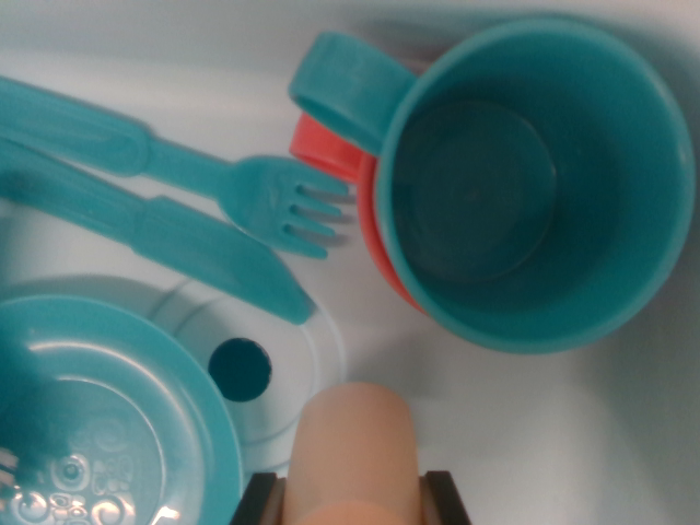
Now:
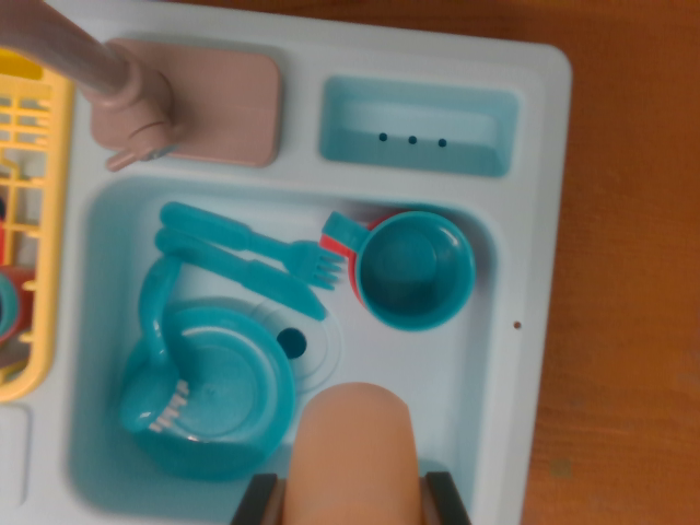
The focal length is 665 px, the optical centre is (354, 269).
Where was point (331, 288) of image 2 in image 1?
[322, 254]
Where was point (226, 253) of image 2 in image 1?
[101, 181]
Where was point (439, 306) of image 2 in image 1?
[580, 289]
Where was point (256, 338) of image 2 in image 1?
[161, 360]
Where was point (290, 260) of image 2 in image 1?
[235, 197]
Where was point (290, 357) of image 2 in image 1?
[236, 398]
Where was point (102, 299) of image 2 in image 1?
out of view
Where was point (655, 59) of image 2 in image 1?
out of view
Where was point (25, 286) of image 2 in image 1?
out of view
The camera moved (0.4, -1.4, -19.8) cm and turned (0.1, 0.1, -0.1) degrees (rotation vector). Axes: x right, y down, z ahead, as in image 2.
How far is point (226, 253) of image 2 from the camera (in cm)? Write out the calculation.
In image 1: (101, 181)
Lens distortion: small
With the camera's turn undone = (101, 181) rotated by (-0.1, -0.1, 0.1) degrees = (100, 182)
Parallax in x = 100 - 226 = -126 px
Pixels from centre = 100 - 354 = -254 px
Depth = (focal length * move right - pixels from centre * move ahead) / parallax = (665 * 0.4 - (-254) * (-19.8)) / (-126) = (266 - 5029.2) / (-126) = -4763.2 / (-126) = 37.8 cm
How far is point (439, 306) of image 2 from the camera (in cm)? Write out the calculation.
In image 1: (580, 289)
Lens distortion: small
With the camera's turn undone = (580, 289) rotated by (-0.1, -0.1, 0.1) degrees = (579, 291)
Parallax in x = 579 - 439 = 140 px
Pixels from centre = 579 - 354 = 225 px
Depth = (focal length * move right - pixels from centre * move ahead) / parallax = (665 * 0.4 - 225 * (-19.8)) / 140 = (266 - (-4455)) / 140 = 4721 / 140 = 33.7 cm
